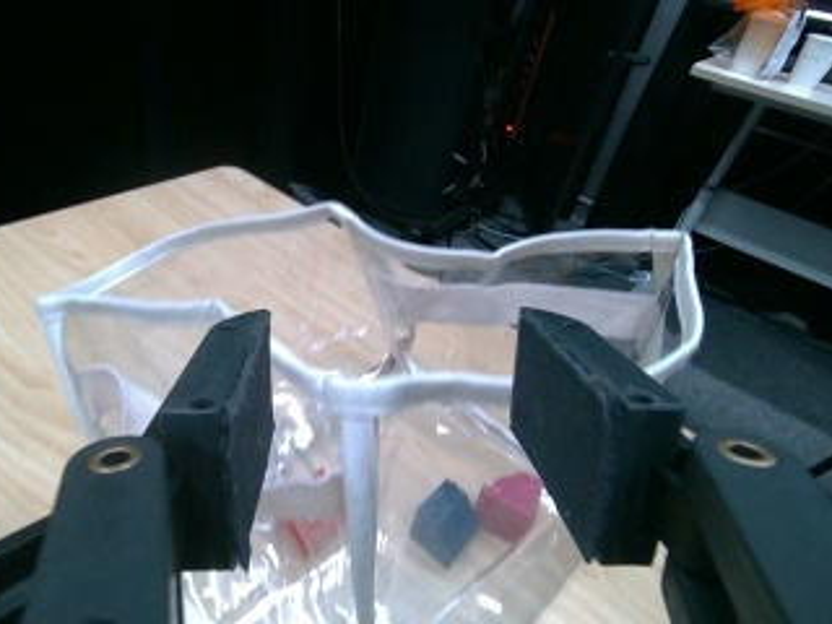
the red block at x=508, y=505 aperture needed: 1.3 in
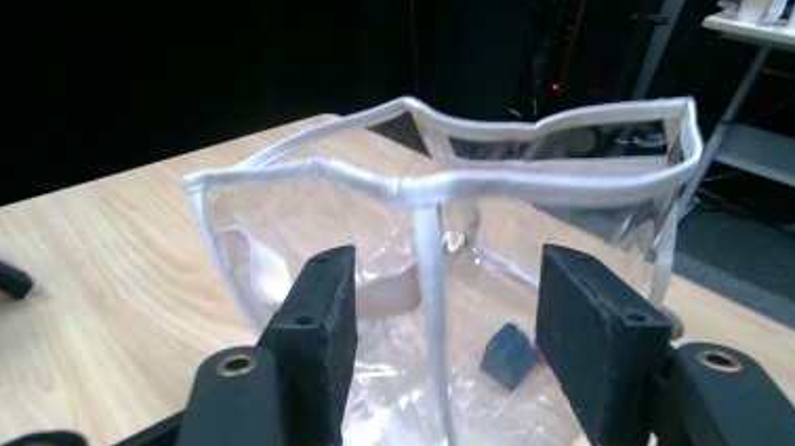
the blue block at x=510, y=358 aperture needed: 1.5 in
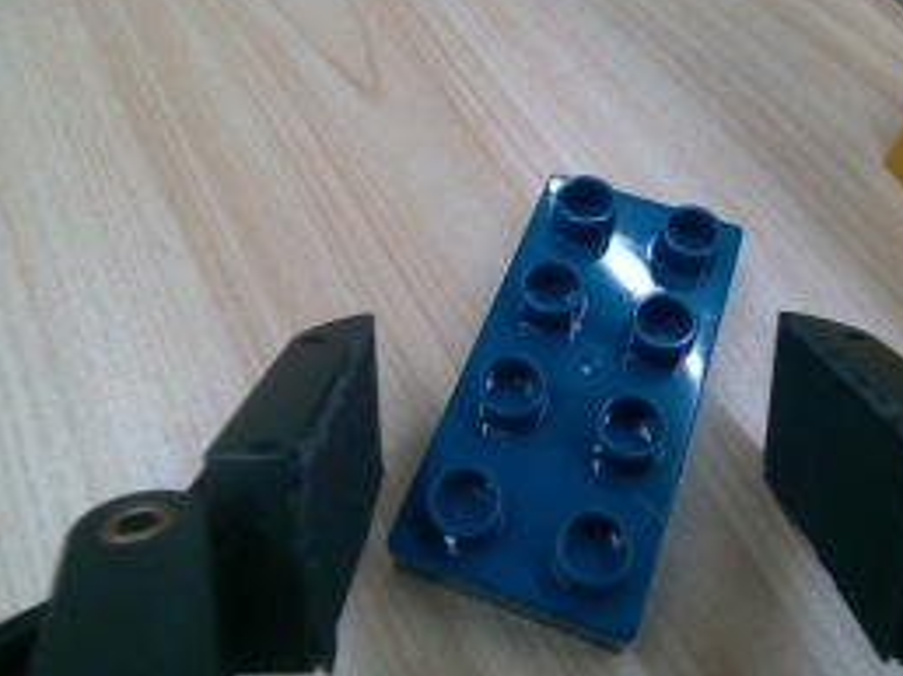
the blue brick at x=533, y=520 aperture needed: 1.2 in
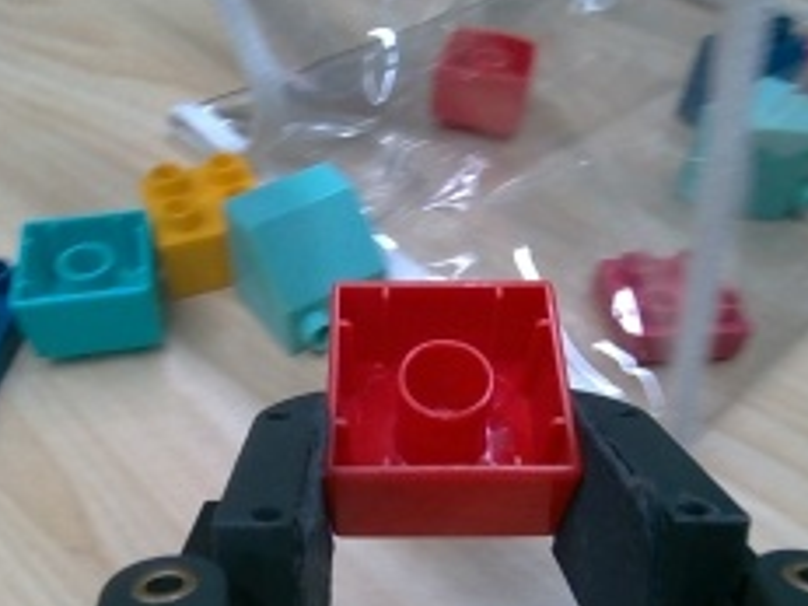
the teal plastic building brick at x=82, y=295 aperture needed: 1.3 in
